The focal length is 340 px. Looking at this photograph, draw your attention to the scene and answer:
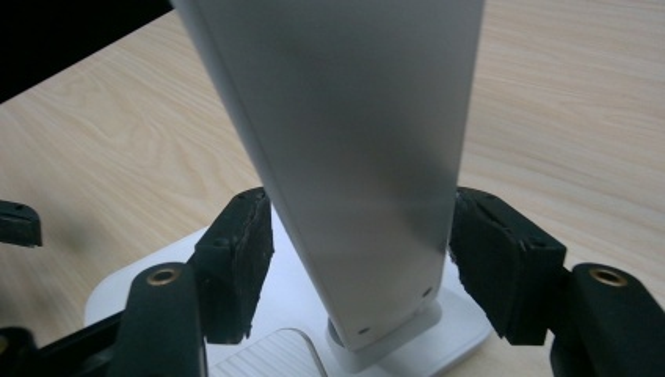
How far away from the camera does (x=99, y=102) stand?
0.32 meters

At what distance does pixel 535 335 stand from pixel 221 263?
66 millimetres

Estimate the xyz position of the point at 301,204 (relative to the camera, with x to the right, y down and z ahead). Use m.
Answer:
(-0.006, 0.003, 0.064)

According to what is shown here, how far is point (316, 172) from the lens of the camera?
0.06m

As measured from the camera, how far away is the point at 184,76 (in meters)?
0.33

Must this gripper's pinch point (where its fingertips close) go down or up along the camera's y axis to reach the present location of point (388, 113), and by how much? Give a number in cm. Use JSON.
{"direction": "up", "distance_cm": 1.9}

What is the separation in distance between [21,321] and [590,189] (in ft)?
1.05

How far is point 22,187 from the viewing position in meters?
0.26

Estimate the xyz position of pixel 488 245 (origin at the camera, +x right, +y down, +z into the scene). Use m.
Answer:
(0.035, 0.013, 0.076)

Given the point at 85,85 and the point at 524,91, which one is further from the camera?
the point at 85,85

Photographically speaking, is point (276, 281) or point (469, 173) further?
point (469, 173)

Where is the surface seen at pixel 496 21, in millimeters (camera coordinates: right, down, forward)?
(145, -147, 299)

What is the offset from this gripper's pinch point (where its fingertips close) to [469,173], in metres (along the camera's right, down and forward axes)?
(0.073, -0.015, 0.090)

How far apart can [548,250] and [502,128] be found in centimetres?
17.8

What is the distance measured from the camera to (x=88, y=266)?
0.20m

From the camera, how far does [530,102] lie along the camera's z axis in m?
0.23

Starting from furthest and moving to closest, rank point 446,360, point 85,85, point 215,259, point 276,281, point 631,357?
1. point 85,85
2. point 276,281
3. point 446,360
4. point 215,259
5. point 631,357

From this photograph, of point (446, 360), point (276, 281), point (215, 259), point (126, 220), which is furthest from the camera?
point (126, 220)

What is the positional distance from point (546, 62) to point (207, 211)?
266mm

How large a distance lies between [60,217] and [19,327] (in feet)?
0.26

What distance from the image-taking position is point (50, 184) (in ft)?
0.85

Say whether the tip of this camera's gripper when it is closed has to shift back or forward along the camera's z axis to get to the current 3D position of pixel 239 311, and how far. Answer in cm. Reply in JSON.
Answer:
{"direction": "back", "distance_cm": 4.3}

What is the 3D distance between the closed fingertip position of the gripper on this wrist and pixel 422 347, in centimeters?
6.8

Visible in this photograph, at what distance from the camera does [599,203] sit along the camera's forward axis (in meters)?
0.18

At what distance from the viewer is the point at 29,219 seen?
0.17 m

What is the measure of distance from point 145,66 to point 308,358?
0.34m

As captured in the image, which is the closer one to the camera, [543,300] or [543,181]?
[543,300]
